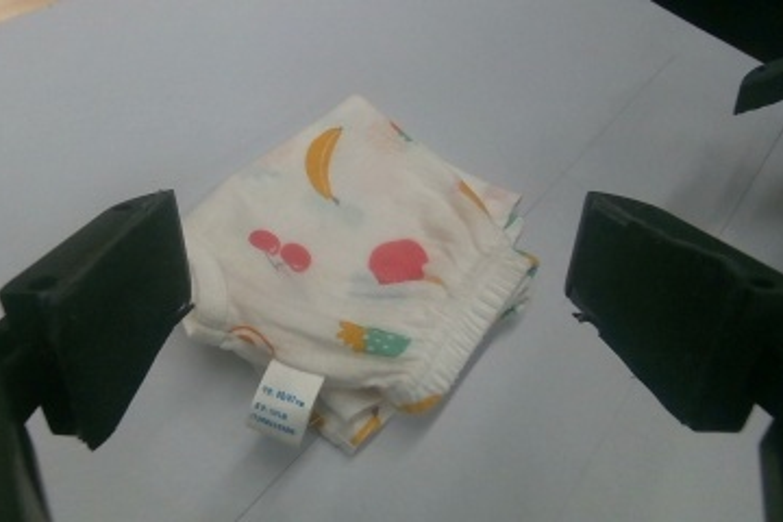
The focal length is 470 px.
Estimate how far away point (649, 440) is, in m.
0.214
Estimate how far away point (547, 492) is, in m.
0.195
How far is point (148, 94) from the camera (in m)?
0.268
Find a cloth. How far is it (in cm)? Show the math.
Position in the image: (359, 266)
Opposite edges: (232, 176), (470, 352)
Apparent size = √((470 − 232)² + (352 − 176)²) = 296 px
Physical size ≈ 13.3 cm
Depth = focal length × physical size / apparent size = 470 × 13.3 / 296 = 21.1 cm
